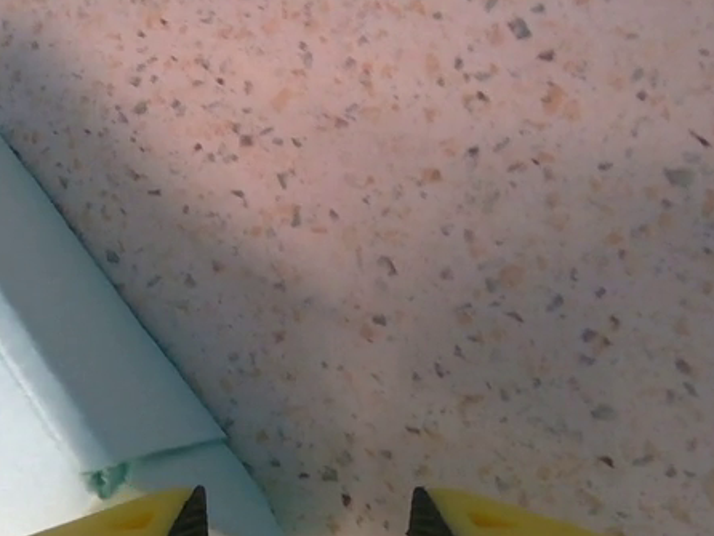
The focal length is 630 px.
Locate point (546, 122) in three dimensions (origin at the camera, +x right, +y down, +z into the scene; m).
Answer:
(0.035, -0.027, 0.121)

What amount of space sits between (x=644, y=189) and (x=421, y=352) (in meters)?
0.049

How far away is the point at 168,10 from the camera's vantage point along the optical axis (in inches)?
5.69

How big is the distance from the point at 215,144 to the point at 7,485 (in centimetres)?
7.9

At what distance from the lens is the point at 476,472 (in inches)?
4.53

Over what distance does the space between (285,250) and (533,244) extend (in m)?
0.048

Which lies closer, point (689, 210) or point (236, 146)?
point (689, 210)

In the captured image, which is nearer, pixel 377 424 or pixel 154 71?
pixel 377 424

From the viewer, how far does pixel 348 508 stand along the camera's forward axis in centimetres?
11.9

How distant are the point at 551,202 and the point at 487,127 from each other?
0.019 metres

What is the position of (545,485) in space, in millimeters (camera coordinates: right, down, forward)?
(33, 38, 112)

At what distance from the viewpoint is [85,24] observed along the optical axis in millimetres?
150

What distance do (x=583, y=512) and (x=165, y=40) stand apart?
0.131 metres

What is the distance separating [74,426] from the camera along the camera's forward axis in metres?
0.091

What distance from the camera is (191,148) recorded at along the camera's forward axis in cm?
13.8

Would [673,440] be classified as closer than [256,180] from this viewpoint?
Yes

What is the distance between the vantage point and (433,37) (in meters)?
0.128

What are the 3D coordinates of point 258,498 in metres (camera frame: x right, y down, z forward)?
(-0.019, 0.045, 0.121)

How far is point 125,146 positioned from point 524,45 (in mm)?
89

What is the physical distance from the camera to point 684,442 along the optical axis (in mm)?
108

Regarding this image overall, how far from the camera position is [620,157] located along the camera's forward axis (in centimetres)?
11.7
